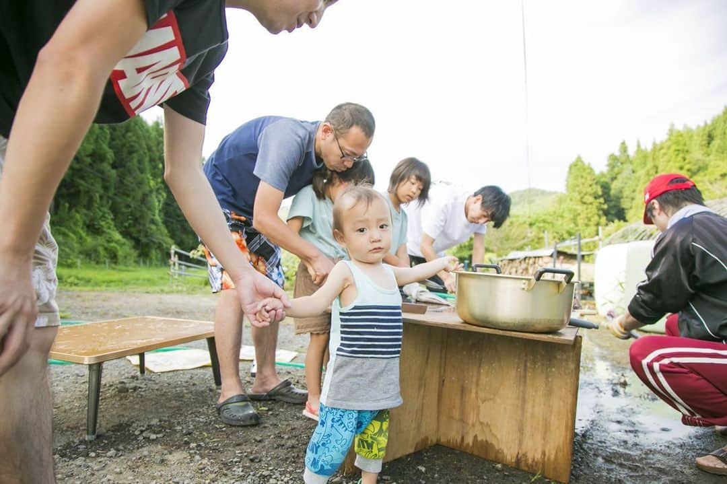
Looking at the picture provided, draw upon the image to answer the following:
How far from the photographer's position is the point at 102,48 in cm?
66

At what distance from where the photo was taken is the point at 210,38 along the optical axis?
898mm

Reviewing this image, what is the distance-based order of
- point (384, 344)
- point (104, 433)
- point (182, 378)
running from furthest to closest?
point (182, 378) > point (104, 433) > point (384, 344)

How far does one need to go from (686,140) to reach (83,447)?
36.9 metres

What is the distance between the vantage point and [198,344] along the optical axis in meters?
4.65

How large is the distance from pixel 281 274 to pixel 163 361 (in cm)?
142

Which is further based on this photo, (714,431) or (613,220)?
(613,220)

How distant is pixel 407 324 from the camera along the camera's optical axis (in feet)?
7.14

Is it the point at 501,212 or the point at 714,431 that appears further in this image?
the point at 501,212

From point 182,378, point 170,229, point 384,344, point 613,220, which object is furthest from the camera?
point 613,220

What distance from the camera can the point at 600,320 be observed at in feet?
26.1

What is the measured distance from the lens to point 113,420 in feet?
8.30

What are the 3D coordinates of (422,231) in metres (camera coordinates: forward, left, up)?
(4.09, -0.50, 0.09)

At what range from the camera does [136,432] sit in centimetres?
238

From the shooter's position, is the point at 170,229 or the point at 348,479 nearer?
the point at 348,479

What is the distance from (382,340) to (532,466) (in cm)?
98

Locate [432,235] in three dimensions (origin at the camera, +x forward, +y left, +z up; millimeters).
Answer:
(3861, -553, 54)

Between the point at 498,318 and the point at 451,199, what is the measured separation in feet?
7.54

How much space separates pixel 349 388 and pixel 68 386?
231cm

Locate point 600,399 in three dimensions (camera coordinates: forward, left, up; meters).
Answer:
(3.41, -1.67, -1.11)

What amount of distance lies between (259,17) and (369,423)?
4.74 feet

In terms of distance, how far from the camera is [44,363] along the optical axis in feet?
3.09

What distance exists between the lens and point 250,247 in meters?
2.77
